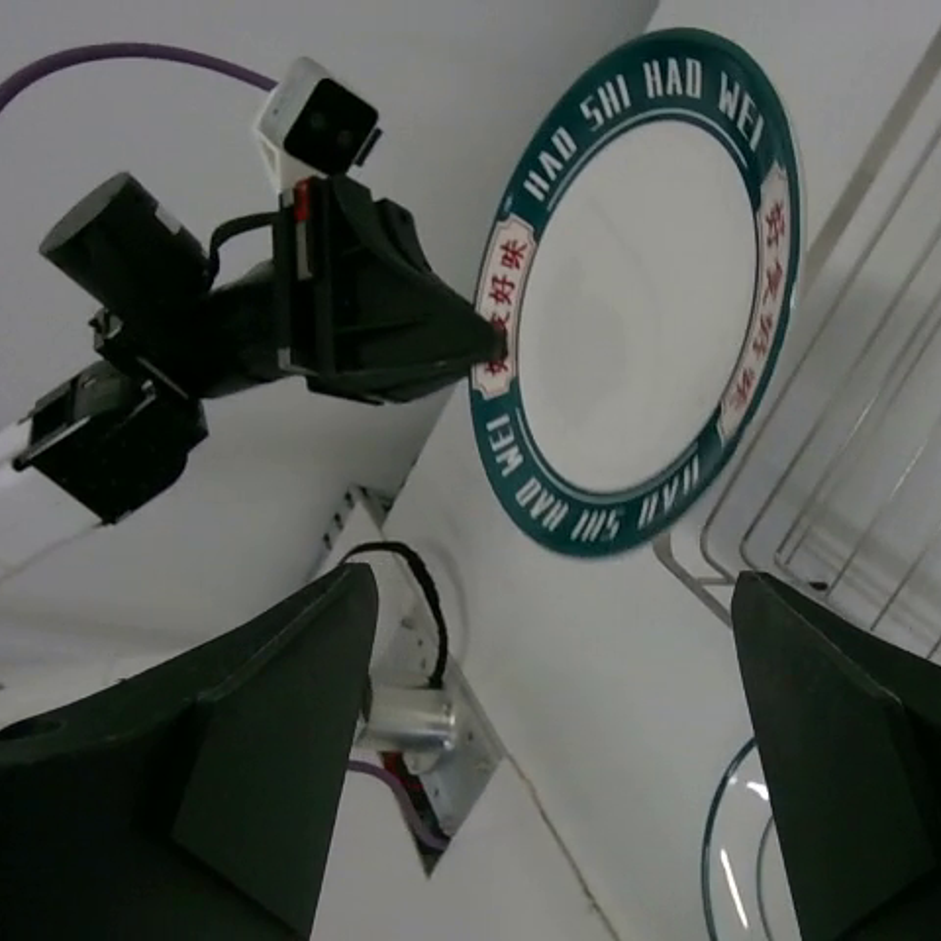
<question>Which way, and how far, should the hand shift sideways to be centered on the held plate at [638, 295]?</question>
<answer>Right 3.1 cm</answer>
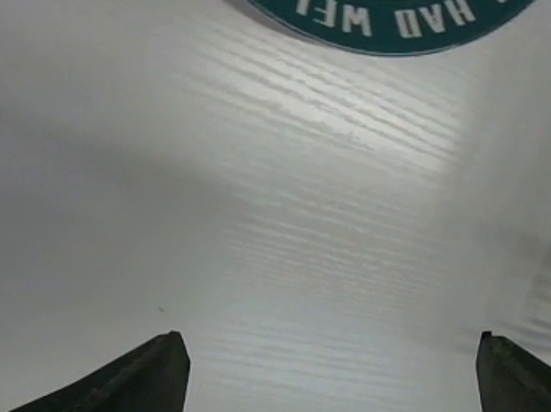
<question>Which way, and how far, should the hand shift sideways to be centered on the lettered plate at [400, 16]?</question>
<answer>Right 2.3 cm</answer>
